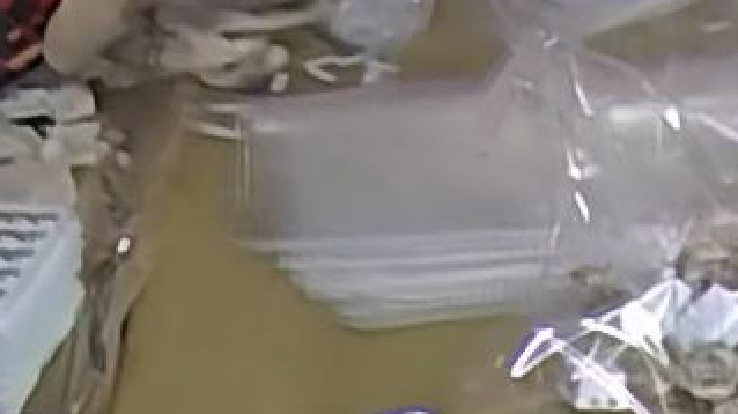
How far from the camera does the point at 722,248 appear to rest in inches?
20.43

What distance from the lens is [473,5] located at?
96.0 cm

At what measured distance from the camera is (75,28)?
836 millimetres

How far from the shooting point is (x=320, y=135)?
2.315ft

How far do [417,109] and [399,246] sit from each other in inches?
3.91

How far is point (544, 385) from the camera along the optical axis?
1.591ft

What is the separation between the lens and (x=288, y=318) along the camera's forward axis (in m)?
0.581

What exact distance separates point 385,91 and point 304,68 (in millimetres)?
91

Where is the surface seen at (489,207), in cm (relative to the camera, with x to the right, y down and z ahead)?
(5.2, 0.0, 59.7)

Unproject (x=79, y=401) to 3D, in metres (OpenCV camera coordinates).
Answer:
(-0.118, 0.079, 0.569)

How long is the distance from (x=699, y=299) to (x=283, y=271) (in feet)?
0.566

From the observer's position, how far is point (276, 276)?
585 millimetres

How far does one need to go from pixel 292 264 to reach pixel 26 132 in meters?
0.241

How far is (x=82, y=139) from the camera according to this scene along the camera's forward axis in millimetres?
767

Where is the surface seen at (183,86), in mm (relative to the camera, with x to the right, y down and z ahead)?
(-102, -66, 768)

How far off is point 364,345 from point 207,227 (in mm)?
110

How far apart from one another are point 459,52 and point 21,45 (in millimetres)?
251

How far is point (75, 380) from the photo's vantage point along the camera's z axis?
585 mm
